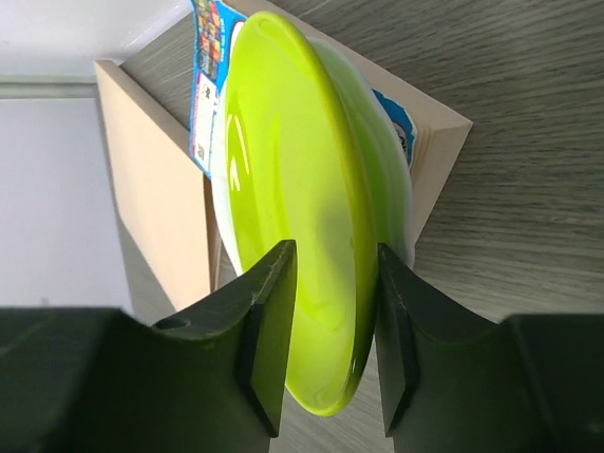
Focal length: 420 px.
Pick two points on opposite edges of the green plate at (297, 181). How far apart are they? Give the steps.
Actual size ≈ 13.2 cm
Opposite edges: (266, 13), (336, 411)
Size in the image = √((336 − 266)² + (411 − 13)²) = 404 px
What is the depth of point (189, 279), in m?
0.419
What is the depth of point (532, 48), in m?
0.139
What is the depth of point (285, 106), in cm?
15.7
